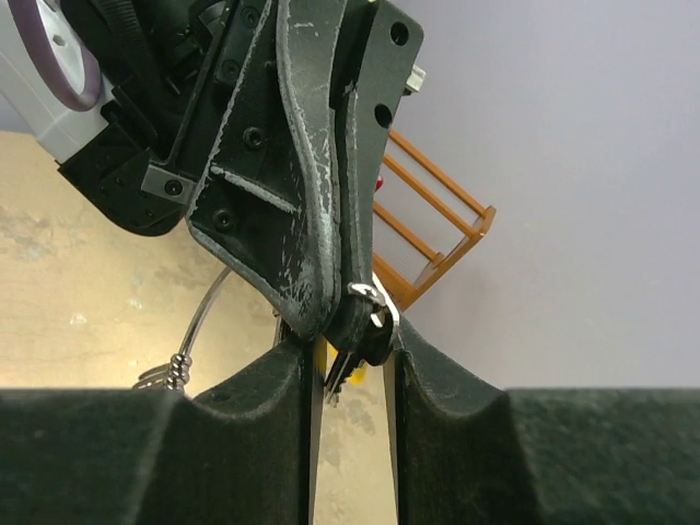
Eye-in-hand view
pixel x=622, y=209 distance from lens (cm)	60
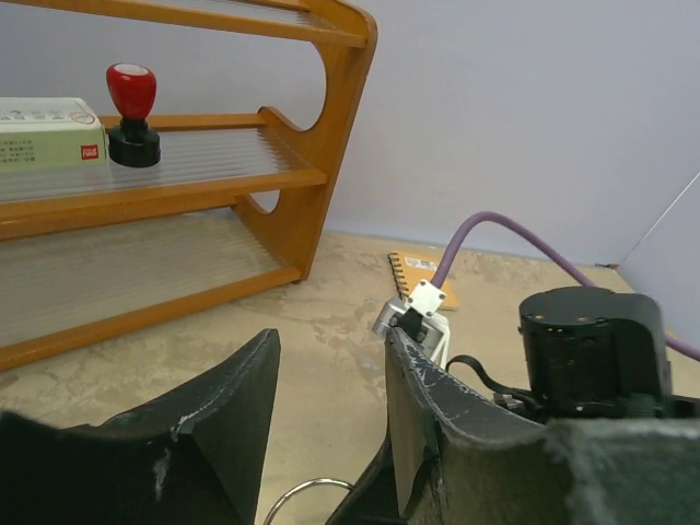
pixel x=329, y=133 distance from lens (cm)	42
